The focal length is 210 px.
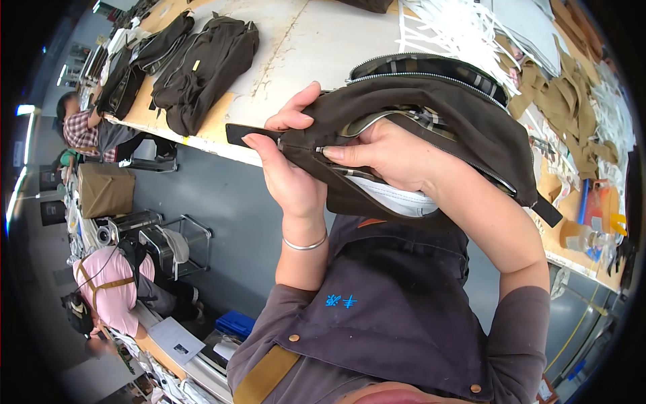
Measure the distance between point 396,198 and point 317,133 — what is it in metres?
0.121

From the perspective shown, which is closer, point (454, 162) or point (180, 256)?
point (454, 162)

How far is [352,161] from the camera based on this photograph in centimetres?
19.0

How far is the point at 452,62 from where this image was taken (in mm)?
160

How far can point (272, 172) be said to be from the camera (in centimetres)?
17.8

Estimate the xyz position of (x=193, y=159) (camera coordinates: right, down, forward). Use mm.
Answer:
(-991, -295, 1316)

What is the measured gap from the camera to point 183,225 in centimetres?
137.1

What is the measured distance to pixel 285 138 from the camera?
0.174 meters

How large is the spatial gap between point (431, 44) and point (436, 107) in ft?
0.888

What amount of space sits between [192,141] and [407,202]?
1.536ft

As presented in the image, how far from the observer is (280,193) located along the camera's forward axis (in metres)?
0.189

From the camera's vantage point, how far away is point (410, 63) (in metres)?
0.191

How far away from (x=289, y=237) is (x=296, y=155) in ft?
0.352

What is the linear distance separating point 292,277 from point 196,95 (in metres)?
0.401

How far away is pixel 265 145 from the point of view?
0.170 meters

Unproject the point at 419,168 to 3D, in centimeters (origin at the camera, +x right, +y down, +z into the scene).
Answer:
(8.4, -2.6, 17.1)

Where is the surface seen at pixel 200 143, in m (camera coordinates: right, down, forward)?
(-0.284, -0.125, 0.400)

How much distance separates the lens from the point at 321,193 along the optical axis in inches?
9.07

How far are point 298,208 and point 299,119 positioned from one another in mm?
83
